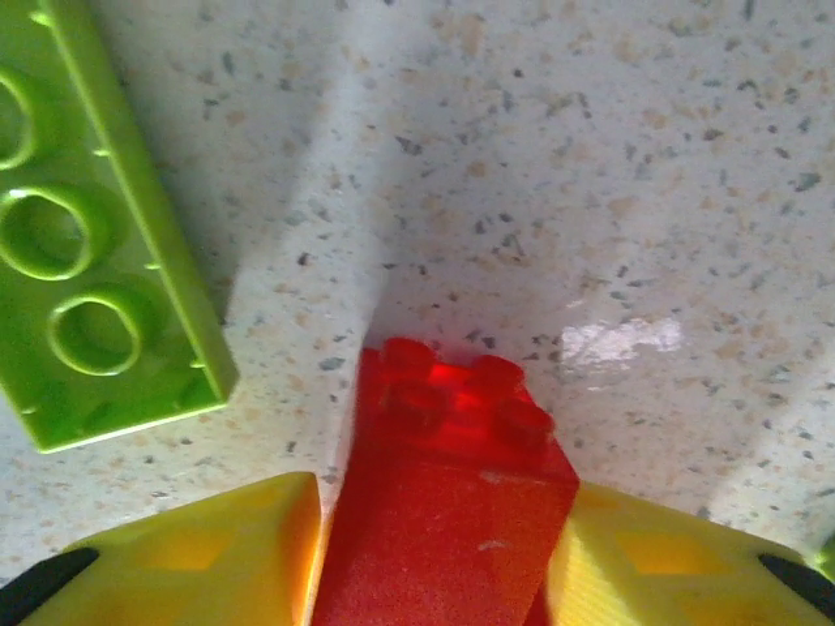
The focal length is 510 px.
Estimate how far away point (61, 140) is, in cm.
6.8
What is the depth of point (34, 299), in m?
0.07
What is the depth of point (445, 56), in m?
0.08
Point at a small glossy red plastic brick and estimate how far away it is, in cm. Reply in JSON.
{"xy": [462, 483], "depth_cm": 6.7}
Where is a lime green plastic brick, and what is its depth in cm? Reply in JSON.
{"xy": [114, 348], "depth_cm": 7.8}
